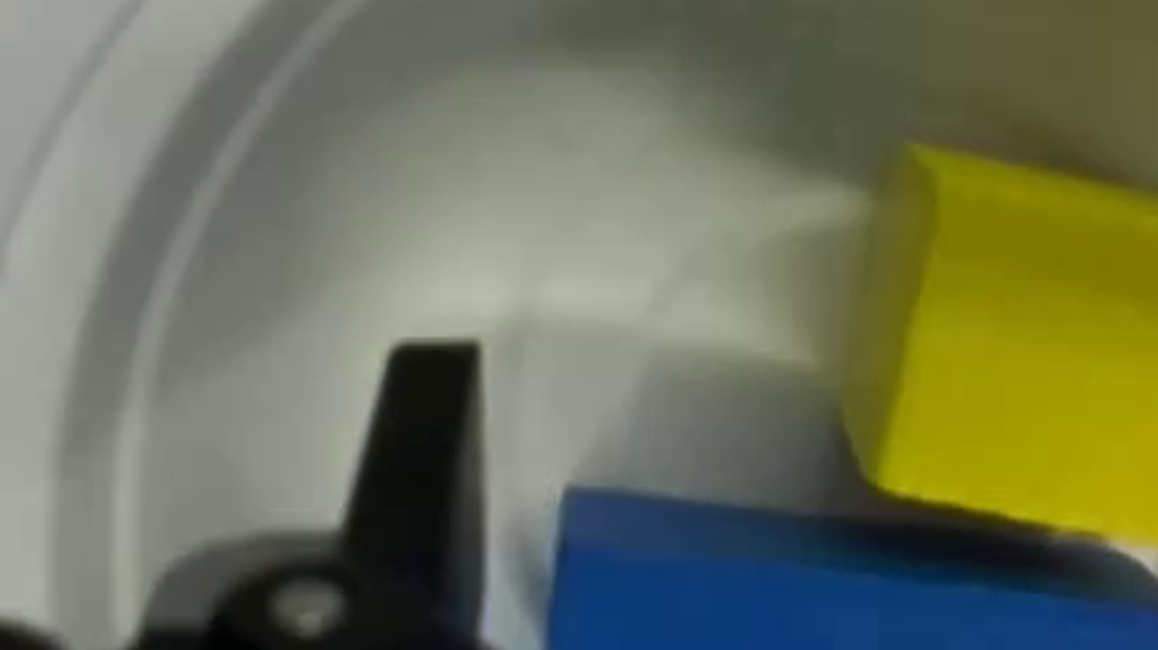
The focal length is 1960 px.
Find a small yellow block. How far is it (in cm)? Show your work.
Pixel: (1055, 290)
Edges: (1006, 513), (1076, 181)
Size in pixels = sqrt((1076 - 1006)**2 + (513 - 181)**2) = 339 px
Real size ~ 3.4 cm
Distance from the camera = focal length * real size / size in pixels = 1960 * 3.4 / 339 = 19.7 cm
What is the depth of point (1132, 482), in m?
0.20
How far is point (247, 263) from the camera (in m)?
0.17
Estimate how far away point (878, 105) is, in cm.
21.0
